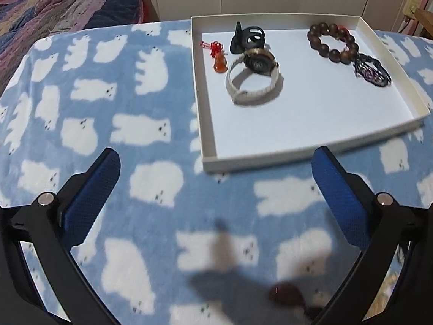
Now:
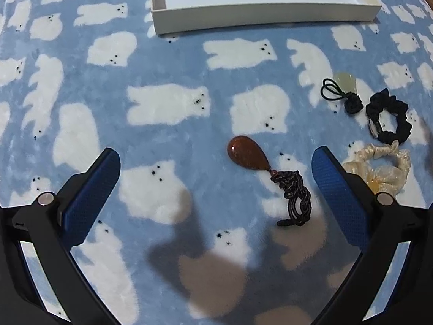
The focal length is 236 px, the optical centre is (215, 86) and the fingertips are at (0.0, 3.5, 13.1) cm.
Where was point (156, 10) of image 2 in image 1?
[206, 157]
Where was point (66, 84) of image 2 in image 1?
[109, 217]
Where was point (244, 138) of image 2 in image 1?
[287, 284]
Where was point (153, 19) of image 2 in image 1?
[201, 154]
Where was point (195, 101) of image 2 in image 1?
[245, 250]
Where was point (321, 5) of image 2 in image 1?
[375, 134]
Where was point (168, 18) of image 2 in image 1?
[219, 163]
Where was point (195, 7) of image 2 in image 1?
[248, 155]
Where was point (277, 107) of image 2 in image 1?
[320, 251]
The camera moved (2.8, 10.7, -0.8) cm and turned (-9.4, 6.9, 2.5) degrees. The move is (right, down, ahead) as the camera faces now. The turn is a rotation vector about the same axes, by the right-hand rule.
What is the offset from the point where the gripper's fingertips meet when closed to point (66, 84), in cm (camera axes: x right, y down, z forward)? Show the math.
Same point in image 1: (109, 217)
Lens distortion: too large to triangulate
Depth ≈ 20.9 cm
Right of the camera ≈ -15.4 cm
Down from the camera ≈ -0.1 cm
From the fingertips = (right, down, depth) − fingertips = (-15.4, -0.1, 20.9) − (0.0, 3.5, 13.1) = (-15.4, -3.6, 7.8) cm
Would closing now pinch that exact spot? no
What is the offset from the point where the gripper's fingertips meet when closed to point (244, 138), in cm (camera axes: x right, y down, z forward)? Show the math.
Same point in image 1: (287, 284)
Lens distortion: too large to triangulate
Depth ≈ 18.9 cm
Right of the camera ≈ 2.4 cm
Down from the camera ≈ 4.3 cm
From the fingertips = (right, down, depth) − fingertips = (2.4, 4.3, 18.9) − (0.0, 3.5, 13.1) = (2.4, 0.8, 5.8) cm
Would closing now pinch that exact spot? no
